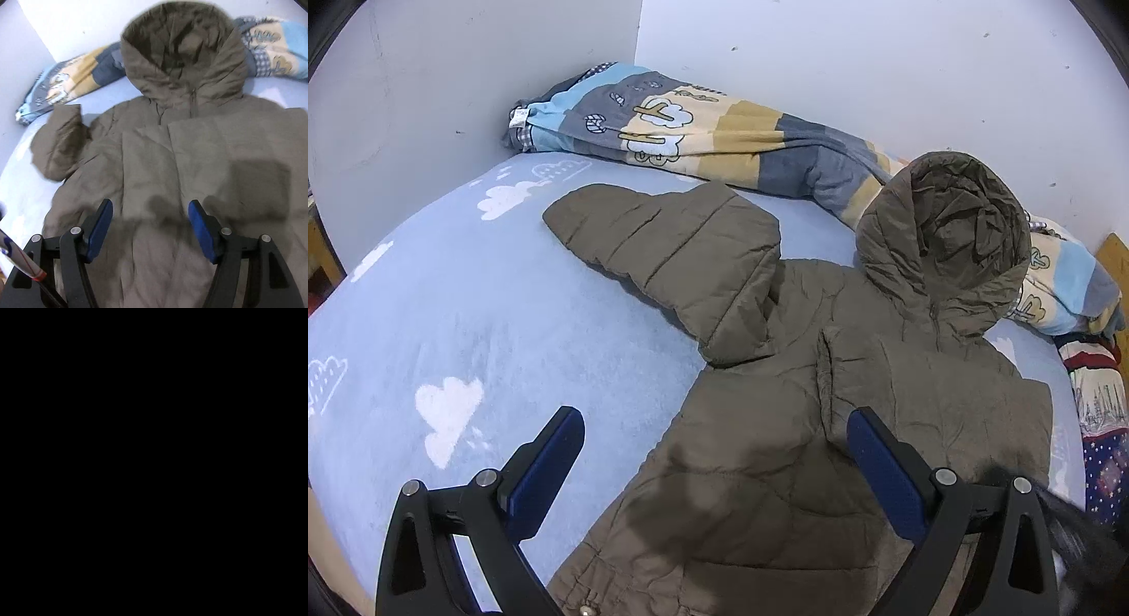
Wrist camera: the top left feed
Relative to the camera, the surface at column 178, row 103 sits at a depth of 27.1 cm.
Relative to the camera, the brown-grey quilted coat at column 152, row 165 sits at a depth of 20.4 cm.
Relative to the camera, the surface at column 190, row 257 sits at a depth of 12.3 cm.
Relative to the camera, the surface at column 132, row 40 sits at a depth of 26.1 cm.
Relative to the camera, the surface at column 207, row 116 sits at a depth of 23.9 cm.
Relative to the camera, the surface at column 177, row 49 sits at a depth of 30.1 cm.
